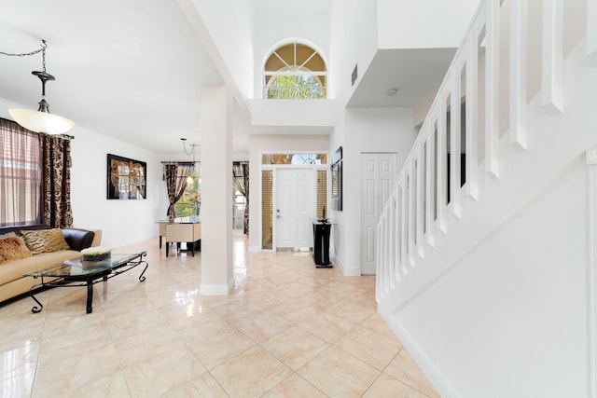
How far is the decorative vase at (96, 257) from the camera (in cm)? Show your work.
Edge pixels: (82, 259), (110, 256)
Real size ≈ 36.9 cm
Size in pixels = √((110 - 82)² + (259 - 256)²) = 28 px
Focal length ≈ 230 px
Distance from the camera = focal length · real size / size in pixels = 230 · 36.9 / 28 = 303.1 cm
